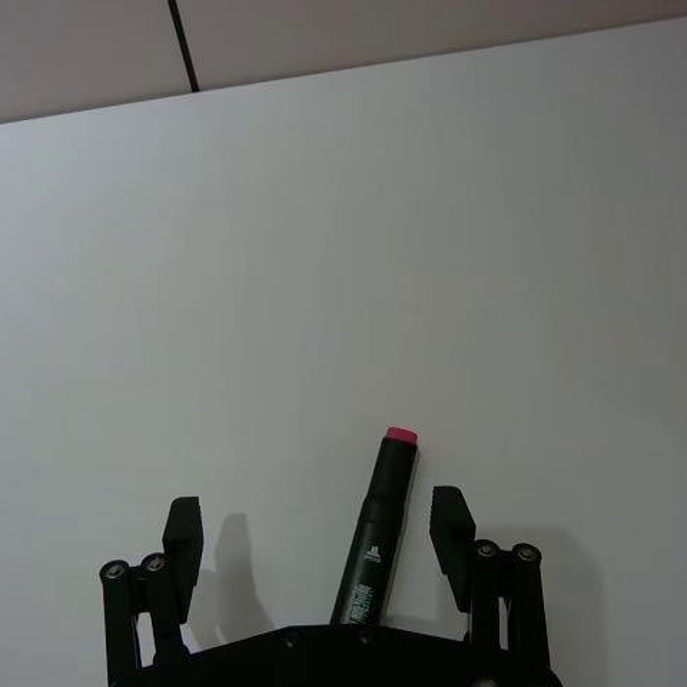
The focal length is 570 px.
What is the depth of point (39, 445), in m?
0.239
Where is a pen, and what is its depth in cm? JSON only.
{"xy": [375, 536], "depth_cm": 19.3}
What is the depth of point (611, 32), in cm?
34.2
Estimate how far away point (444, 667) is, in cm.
10.8
